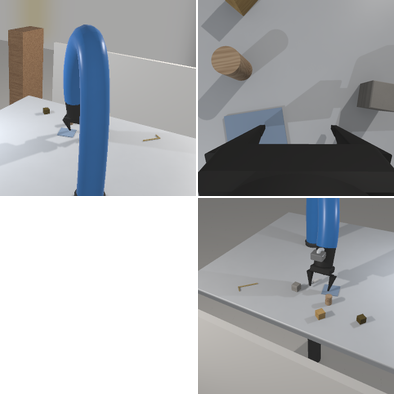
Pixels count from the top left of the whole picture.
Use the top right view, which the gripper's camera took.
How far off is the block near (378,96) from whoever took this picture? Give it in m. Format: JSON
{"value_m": 0.132}

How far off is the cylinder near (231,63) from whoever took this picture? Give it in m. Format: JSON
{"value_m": 0.121}

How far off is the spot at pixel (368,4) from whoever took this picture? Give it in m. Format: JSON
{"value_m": 0.163}

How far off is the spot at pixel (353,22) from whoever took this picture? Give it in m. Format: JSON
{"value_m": 0.162}

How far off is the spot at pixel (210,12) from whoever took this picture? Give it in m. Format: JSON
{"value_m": 0.159}

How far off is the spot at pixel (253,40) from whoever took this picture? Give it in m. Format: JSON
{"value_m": 0.159}

